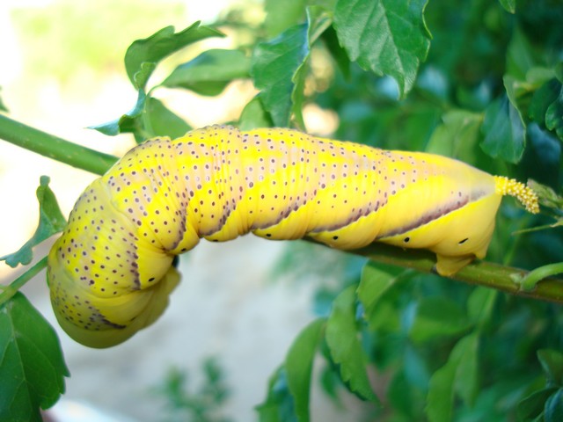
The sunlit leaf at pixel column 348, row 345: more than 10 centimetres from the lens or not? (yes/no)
yes

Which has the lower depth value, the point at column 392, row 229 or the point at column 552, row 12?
the point at column 392, row 229

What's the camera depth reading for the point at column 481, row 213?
21.6 centimetres

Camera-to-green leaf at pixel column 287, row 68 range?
20.8 centimetres

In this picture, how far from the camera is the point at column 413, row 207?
21.5 centimetres

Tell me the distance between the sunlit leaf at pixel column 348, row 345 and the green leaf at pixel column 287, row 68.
6.5 centimetres

